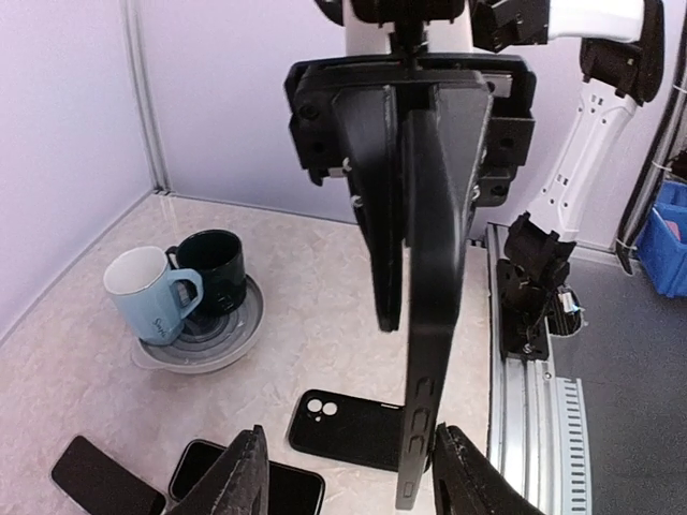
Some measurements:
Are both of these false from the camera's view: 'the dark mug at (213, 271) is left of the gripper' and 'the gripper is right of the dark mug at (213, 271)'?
No.
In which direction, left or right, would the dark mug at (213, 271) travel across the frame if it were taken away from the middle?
Left.
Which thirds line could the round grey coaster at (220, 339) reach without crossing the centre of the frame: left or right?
Left.
